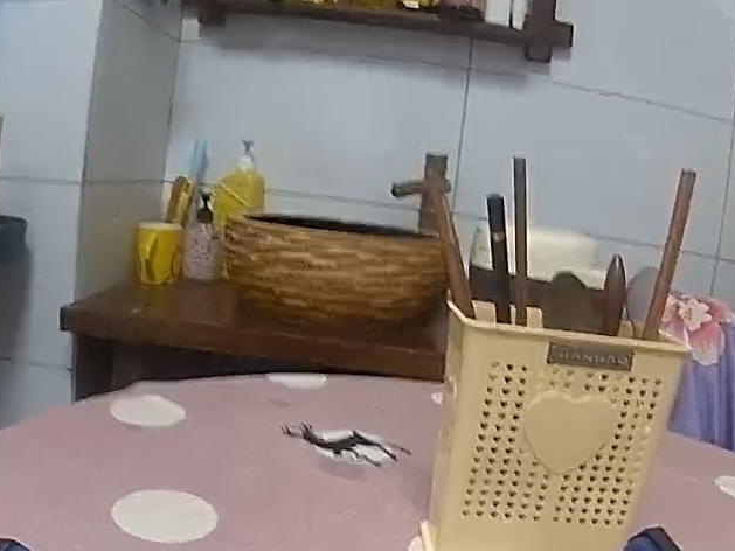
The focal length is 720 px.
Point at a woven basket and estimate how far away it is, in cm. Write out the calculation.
Location: (292, 265)
Edges: (330, 319), (337, 221)
Apparent span = sqrt((337 - 330)**2 + (319 - 221)**2) = 98 px
True span ~ 14.2 cm
Depth = focal length * true span / apparent span = 720 * 14.2 / 98 = 104.3 cm
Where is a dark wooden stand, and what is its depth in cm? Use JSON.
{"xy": [182, 328], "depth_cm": 100.9}
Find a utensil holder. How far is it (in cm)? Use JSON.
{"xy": [552, 429], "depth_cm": 39.4}
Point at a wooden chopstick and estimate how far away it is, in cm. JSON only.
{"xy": [675, 229], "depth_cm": 43.4}
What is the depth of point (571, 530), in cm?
41.4
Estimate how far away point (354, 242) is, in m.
1.000
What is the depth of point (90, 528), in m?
0.413
